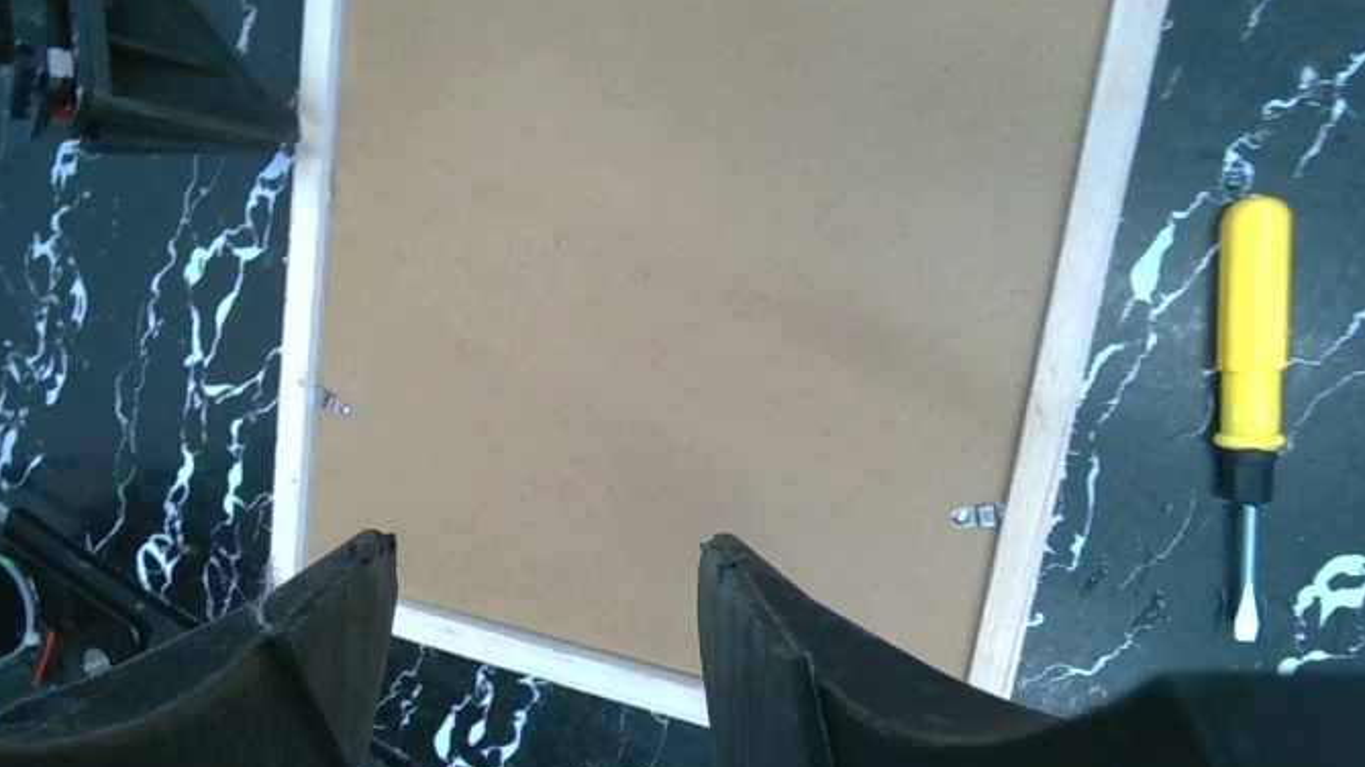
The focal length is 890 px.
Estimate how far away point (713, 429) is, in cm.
35.9
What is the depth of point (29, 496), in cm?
52.6
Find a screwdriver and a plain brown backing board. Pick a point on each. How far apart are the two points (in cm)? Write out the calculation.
Screwdriver: at (1255, 221), depth ≈ 28.0 cm
Plain brown backing board: at (702, 186), depth ≈ 34.7 cm
Difference across the image ≈ 17.1 cm
Depth difference = 34.7 - 28.0 = 6.7 cm
Total distance = √(difference across the image² + depth difference²) = √(17.1² + 6.7²) = 18.4 cm
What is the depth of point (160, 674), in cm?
8.6
